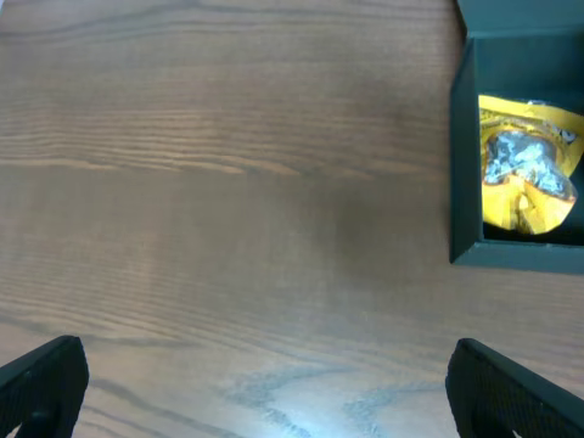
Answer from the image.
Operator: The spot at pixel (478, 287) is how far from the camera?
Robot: The camera is 35.3 centimeters from the spot at pixel (478, 287).
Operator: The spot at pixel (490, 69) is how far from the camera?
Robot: The camera is 37.4 centimeters from the spot at pixel (490, 69).
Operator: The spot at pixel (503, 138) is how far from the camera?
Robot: The camera is 33.5 centimeters from the spot at pixel (503, 138).
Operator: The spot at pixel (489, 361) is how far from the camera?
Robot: The camera is 8.2 centimeters from the spot at pixel (489, 361).
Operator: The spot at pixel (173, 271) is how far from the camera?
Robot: The camera is 40.5 centimeters from the spot at pixel (173, 271).
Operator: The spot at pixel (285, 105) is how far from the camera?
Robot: The camera is 44.3 centimeters from the spot at pixel (285, 105).
